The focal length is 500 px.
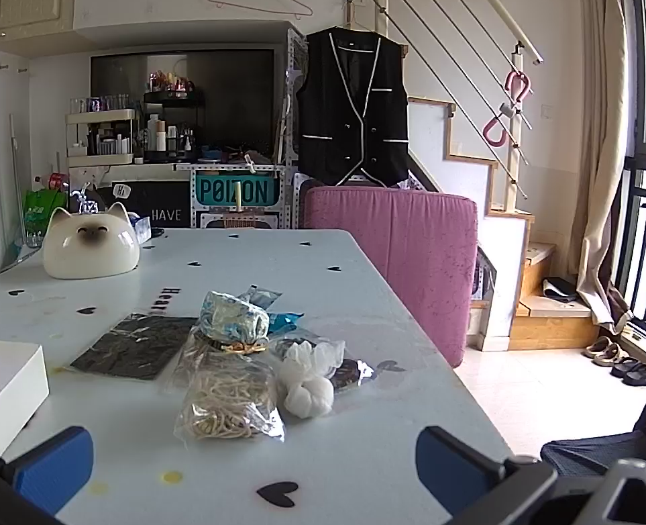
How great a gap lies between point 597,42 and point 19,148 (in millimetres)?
3322

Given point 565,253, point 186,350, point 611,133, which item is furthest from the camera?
point 565,253

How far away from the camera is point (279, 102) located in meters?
2.430

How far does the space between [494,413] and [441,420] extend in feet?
5.294

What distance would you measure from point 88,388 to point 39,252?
648mm

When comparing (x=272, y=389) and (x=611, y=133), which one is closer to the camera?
(x=272, y=389)

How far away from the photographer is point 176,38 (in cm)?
221.0

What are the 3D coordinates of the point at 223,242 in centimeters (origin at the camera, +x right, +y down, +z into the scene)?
(-21.5, -4.6, 107.6)

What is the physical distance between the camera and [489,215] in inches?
88.92

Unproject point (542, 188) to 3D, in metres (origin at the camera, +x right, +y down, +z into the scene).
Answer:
(1.315, -0.457, 2.767)

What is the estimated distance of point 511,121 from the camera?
7.133ft

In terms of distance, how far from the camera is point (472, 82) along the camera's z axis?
2.122 meters

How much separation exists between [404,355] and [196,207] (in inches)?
66.97

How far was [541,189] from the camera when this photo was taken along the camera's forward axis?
2.770 metres

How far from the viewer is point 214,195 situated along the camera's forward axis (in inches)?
82.58

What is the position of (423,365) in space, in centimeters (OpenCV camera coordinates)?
(11.3, 11.2, 53.9)

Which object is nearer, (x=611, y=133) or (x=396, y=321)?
(x=396, y=321)

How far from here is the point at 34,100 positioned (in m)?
2.326

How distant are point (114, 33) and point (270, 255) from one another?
166.4cm

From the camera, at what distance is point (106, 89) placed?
91.50 inches

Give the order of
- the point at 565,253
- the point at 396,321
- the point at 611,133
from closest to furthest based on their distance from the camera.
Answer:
1. the point at 396,321
2. the point at 611,133
3. the point at 565,253

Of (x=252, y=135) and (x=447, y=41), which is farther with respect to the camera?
(x=252, y=135)

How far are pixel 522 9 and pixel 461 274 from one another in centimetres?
170.9
